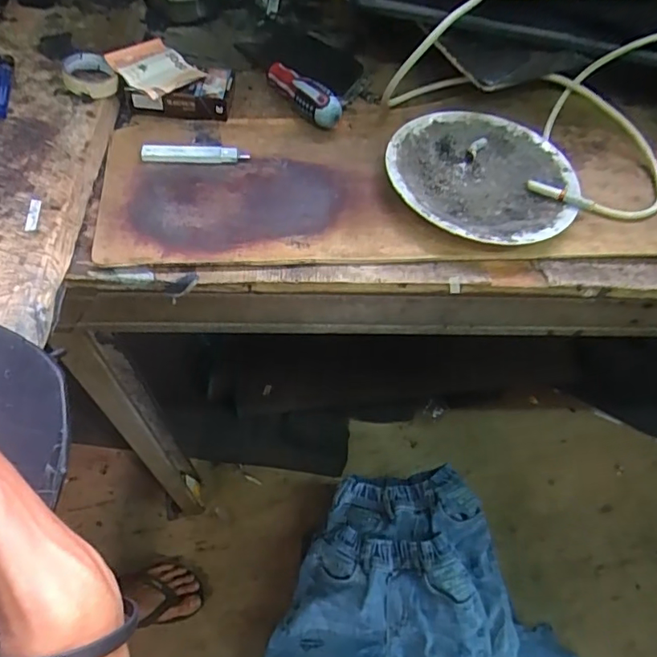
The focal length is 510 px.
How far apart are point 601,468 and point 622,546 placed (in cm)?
16.7

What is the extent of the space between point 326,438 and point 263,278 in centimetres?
79.4

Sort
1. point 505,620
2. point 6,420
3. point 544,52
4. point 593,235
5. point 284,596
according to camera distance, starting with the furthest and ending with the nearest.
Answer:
point 284,596 > point 505,620 > point 544,52 > point 593,235 > point 6,420

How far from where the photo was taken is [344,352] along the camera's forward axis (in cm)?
105.3

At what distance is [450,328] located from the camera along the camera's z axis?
1.597 feet

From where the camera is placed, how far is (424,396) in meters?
1.134

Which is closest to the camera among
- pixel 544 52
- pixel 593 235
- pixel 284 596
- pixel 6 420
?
pixel 6 420

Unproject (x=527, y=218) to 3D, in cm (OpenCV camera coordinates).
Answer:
(17.4, -9.6, 44.6)

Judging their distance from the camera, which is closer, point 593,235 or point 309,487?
point 593,235

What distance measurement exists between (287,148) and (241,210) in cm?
9.3

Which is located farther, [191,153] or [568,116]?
[568,116]

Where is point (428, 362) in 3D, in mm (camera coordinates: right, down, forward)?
(211, 72, 1069)

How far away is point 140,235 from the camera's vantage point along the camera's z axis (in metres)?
0.405

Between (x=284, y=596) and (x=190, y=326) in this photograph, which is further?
(x=284, y=596)

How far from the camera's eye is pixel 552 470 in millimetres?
1169

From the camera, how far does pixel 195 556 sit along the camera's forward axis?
1.025m

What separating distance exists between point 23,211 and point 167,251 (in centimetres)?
11.3

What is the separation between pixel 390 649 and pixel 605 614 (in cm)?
49.9

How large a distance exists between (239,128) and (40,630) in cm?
42.4

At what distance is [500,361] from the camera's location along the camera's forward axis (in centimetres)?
107.2

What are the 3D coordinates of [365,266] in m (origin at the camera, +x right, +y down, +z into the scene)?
(0.030, -0.051, 0.413)

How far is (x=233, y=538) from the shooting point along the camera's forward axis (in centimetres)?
104.6

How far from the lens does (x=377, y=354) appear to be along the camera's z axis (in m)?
1.053
